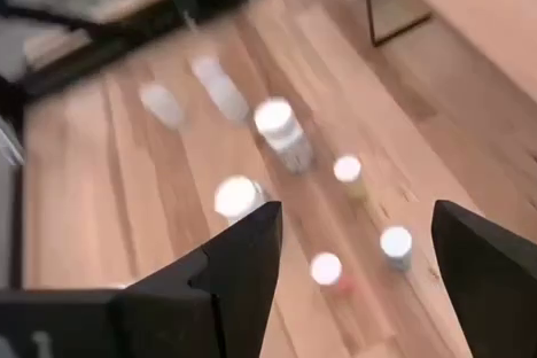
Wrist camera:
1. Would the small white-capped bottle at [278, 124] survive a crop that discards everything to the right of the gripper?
yes
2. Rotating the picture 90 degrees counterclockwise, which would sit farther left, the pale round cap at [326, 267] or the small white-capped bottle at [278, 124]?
the small white-capped bottle
